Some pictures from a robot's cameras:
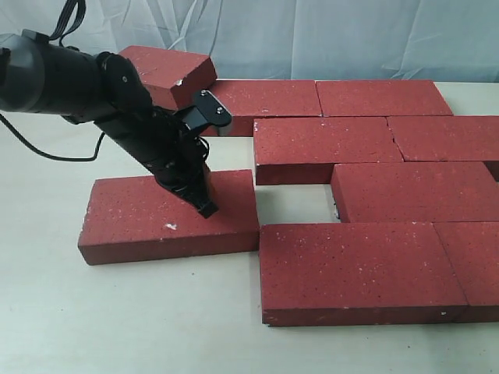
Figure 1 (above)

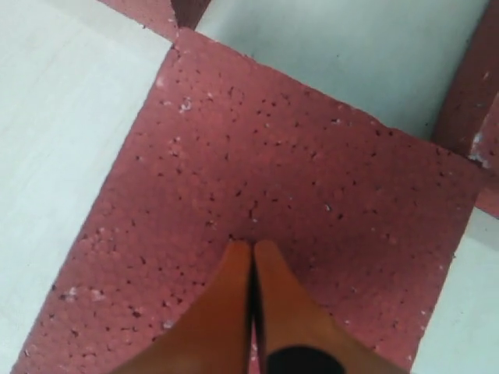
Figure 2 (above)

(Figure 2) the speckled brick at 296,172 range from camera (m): 0.122
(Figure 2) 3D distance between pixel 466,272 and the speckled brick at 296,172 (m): 0.114
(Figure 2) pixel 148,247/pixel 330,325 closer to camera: pixel 330,325
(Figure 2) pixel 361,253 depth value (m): 0.122
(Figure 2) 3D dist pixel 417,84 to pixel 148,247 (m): 0.146
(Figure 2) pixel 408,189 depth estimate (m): 0.124
